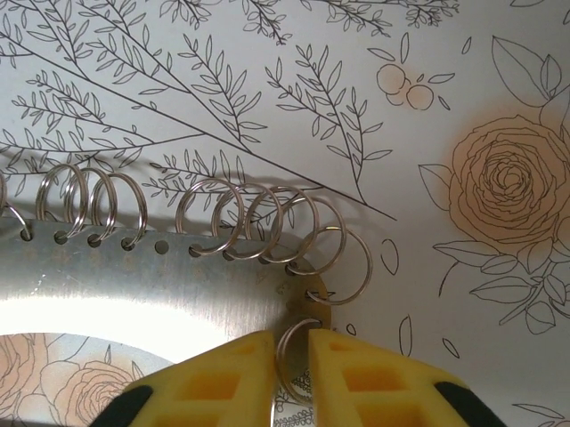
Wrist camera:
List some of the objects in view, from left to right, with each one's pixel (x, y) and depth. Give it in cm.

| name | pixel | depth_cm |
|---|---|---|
| silver metal ring | [27, 229] | 10.6 |
| silver metal ring | [46, 182] | 10.9 |
| silver metal ring | [104, 179] | 9.9 |
| silver metal ring | [142, 205] | 9.8 |
| curved metal plate | [161, 300] | 10.6 |
| silver metal ring | [189, 197] | 10.8 |
| silver metal ring | [275, 234] | 10.6 |
| silver metal ring | [305, 246] | 10.6 |

